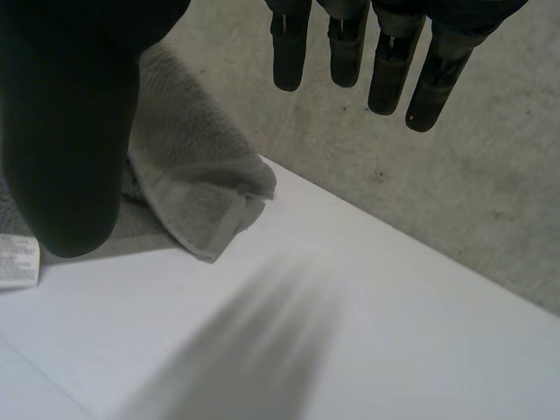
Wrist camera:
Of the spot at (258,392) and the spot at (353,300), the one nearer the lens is the spot at (258,392).
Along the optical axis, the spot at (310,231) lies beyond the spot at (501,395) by 15 cm.
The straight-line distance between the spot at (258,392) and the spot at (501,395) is 26 cm.
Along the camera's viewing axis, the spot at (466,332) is 42 cm out.
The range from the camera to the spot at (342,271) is 44 cm.
